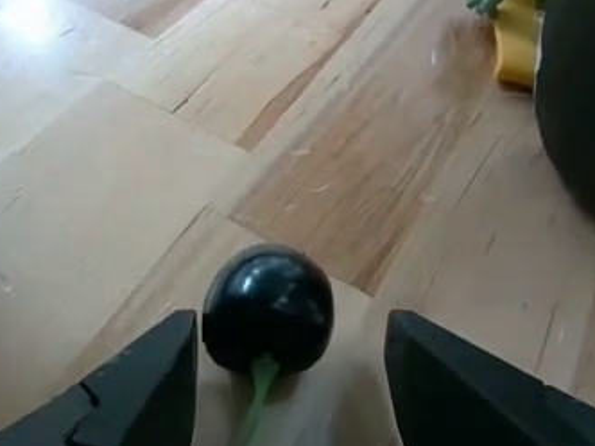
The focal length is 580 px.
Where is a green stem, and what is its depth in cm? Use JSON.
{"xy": [267, 368], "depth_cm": 10.8}
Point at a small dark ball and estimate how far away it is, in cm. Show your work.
Position in the image: (267, 316)
Edge pixels: (205, 309), (332, 309)
Size in pixels = 332 - 205 = 127 px
Physical size ≈ 2.4 cm
Distance = focal length × physical size / size in pixels = 580 × 2.4 / 127 = 11.0 cm
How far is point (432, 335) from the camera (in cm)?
9.3
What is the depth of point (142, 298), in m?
0.121
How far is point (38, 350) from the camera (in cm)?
11.2
